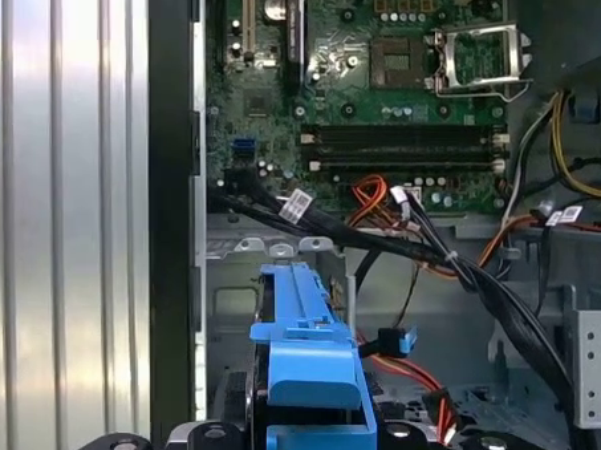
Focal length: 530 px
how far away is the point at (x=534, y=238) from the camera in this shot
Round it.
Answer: 0.38m
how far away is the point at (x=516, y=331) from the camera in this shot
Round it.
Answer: 0.32m
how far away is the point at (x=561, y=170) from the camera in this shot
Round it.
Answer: 0.40m
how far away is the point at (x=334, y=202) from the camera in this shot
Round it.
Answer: 0.41m
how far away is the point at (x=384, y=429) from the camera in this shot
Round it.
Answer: 0.12m
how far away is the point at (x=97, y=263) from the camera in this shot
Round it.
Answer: 0.42m
